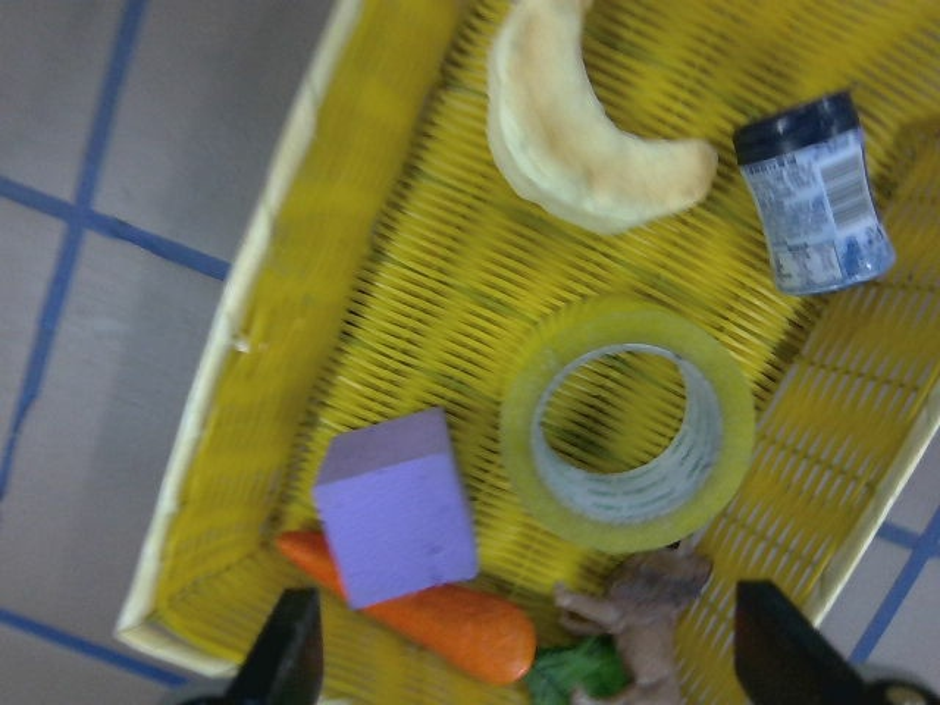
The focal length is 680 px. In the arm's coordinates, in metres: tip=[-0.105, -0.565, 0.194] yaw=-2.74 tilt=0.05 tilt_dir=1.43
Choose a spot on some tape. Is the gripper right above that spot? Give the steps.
Tape: pixel (648, 507)
Going straight down, the gripper lands at: (509, 436)
Error right in the picture ≈ 0.063 m
Error up in the picture ≈ -0.039 m
Picture right, in the arm's axes = (cos(yaw), sin(yaw)) = (cos(-2.74), sin(-2.74)) = (-0.920, -0.391)
Picture up, in the arm's axes = (-sin(yaw), cos(yaw)) = (0.391, -0.920)
Move = error right × picture right + error up × picture up = 0.063 × (-0.920, -0.391) + (-0.039) × (0.391, -0.920) = (-0.073, 0.011) m
Goal = tip + move = (-0.105, -0.565) + (-0.073, 0.011) = (-0.178, -0.554) m
Distance to move = √((-0.073)² + 0.011²) = 0.074 m
Lined up (within 0.02 m)? 0.074 ≥ 0.02, so no
